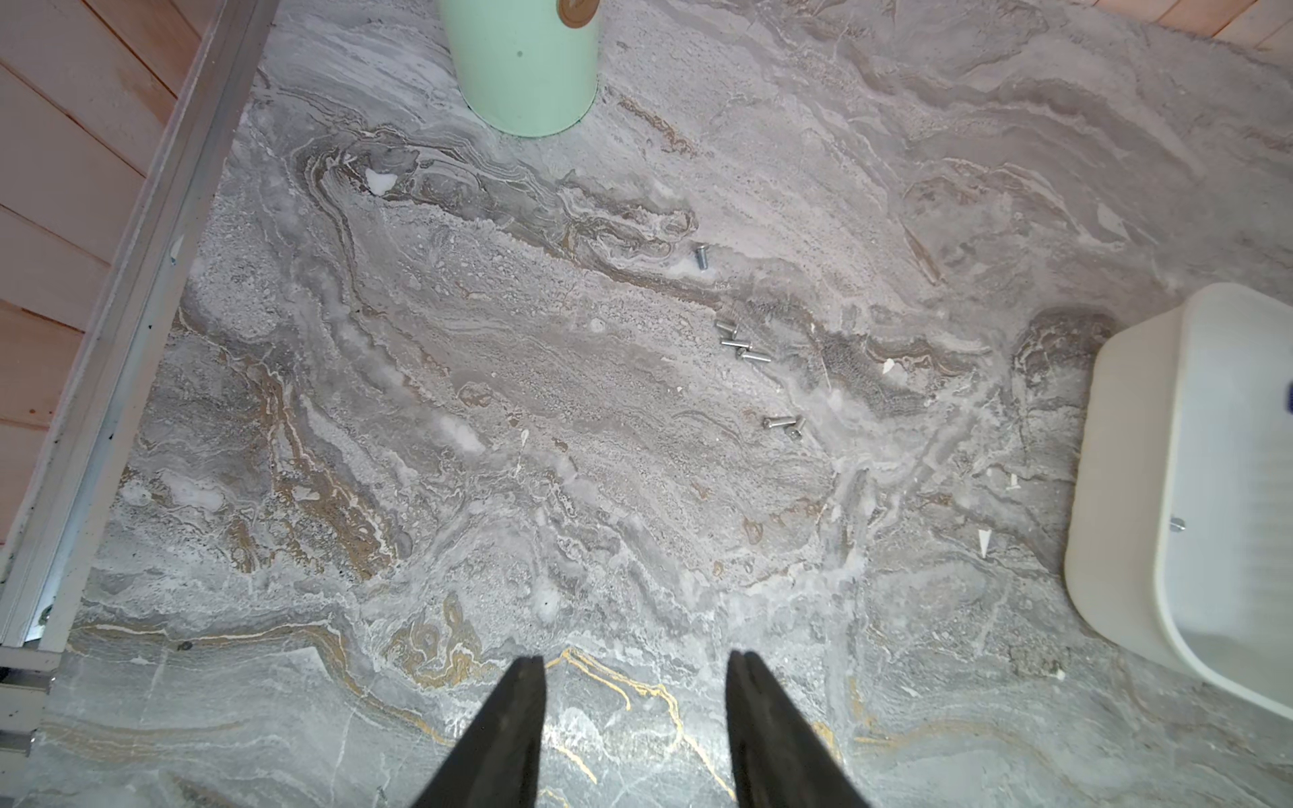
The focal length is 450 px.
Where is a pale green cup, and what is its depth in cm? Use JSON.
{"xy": [522, 46], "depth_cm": 27.2}
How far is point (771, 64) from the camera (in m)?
0.370
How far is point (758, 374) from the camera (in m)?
0.320
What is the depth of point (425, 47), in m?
0.339
